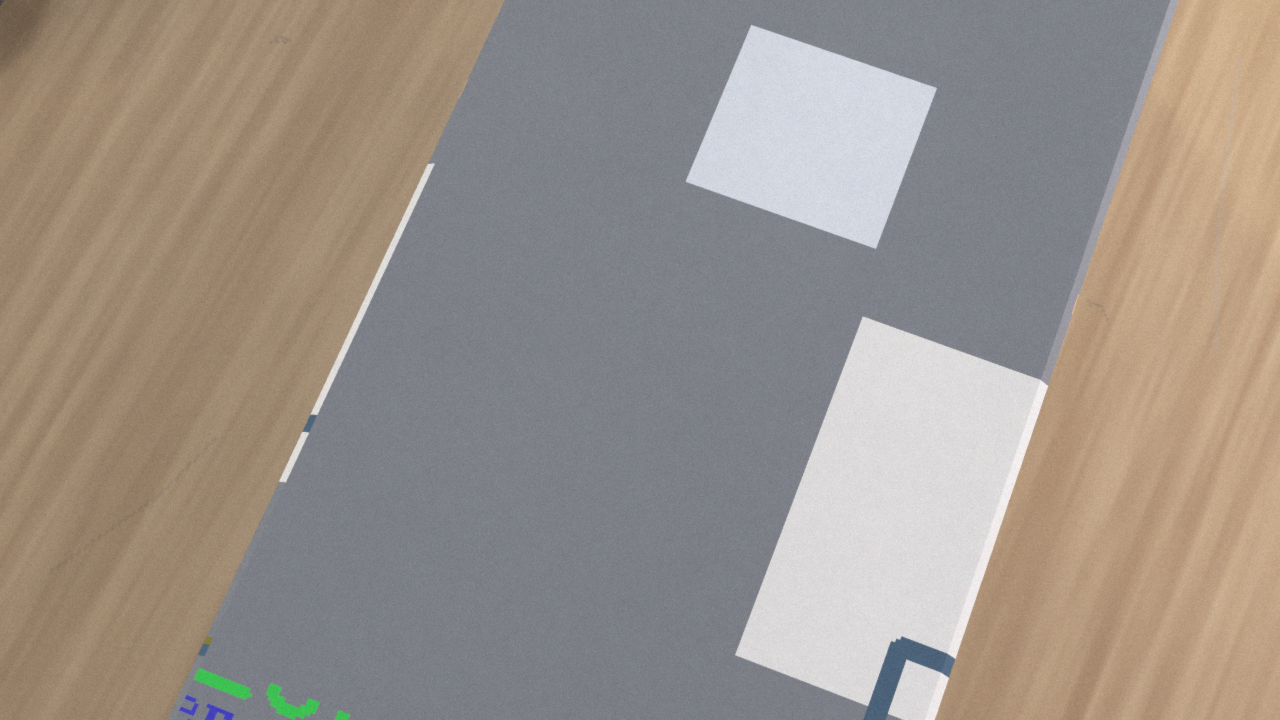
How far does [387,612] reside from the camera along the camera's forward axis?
0.163m

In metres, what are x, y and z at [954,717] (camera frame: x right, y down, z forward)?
(0.063, 0.071, 0.390)

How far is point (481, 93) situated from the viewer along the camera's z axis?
0.179 m

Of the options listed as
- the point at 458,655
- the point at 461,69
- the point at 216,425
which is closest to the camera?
the point at 458,655

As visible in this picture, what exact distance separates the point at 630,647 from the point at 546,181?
0.043 meters

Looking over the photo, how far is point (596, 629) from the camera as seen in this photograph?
0.162 m

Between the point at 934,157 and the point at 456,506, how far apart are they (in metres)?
0.053

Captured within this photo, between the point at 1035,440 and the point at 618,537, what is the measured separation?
0.258m

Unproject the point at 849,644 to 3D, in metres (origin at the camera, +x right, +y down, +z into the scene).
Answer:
(0.017, 0.024, 0.162)

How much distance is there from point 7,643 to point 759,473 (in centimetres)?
27.2

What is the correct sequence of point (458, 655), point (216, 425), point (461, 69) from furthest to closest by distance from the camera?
point (461, 69) > point (216, 425) > point (458, 655)

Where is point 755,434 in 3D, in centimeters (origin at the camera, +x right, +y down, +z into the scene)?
(1.0, 0.6, 16.8)

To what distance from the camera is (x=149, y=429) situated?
0.411 m

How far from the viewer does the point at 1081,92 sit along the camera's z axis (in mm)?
179

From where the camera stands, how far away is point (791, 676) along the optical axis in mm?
161

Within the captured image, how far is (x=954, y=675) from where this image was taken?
39.3 centimetres

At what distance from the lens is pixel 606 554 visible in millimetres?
165

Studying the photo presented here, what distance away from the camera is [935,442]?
6.60 inches

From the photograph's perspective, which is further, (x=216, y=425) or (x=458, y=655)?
(x=216, y=425)

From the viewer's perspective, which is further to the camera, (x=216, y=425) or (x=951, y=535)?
(x=216, y=425)

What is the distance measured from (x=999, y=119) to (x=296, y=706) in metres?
0.081

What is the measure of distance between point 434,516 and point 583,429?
0.048 ft
